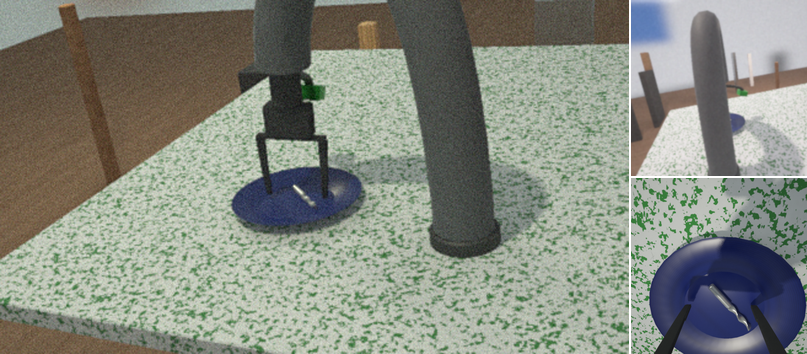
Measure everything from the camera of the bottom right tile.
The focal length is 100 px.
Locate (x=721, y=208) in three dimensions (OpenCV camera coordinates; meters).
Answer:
(0.003, -0.062, 0.113)

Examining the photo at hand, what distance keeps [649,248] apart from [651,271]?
31 millimetres

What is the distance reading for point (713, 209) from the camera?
11.4 cm

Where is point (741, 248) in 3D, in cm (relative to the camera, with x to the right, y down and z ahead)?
(2.4, -1.8, 10.9)

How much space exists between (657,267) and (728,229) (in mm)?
106

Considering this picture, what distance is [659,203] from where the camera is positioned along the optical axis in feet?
0.38

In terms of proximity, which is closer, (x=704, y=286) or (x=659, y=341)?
(x=704, y=286)

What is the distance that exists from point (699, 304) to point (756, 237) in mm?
117

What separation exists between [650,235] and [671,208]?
1.66 inches

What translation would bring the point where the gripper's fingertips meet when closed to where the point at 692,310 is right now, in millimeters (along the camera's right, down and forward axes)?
(-42, 12, 13)

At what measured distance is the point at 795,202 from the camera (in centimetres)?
10.6

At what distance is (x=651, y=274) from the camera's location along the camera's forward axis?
0.474 ft

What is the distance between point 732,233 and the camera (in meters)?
0.12

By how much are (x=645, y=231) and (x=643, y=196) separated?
38 mm

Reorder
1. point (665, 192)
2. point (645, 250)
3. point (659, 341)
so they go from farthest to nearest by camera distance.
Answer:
point (659, 341) → point (645, 250) → point (665, 192)

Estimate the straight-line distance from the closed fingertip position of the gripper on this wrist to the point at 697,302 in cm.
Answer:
3.4

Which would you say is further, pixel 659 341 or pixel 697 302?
pixel 659 341

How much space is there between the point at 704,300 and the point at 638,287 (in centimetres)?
10.1

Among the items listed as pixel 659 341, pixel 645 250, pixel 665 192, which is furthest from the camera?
pixel 659 341

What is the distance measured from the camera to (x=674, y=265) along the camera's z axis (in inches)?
4.77

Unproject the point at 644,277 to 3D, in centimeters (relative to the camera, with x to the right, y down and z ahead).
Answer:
(-10.6, 1.6, 14.7)

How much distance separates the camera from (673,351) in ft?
0.62

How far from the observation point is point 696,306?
14.9cm

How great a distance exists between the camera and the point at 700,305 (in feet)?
0.49

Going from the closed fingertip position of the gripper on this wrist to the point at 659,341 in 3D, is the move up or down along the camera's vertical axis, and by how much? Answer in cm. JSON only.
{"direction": "down", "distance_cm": 8.1}
